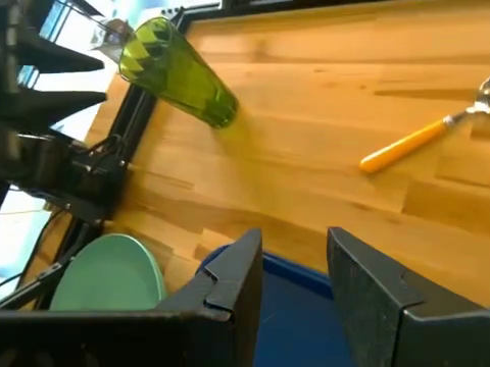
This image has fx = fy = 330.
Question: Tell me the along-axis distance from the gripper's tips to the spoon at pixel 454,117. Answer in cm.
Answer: 25.5

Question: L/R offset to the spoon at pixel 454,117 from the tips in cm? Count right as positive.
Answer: 18.9

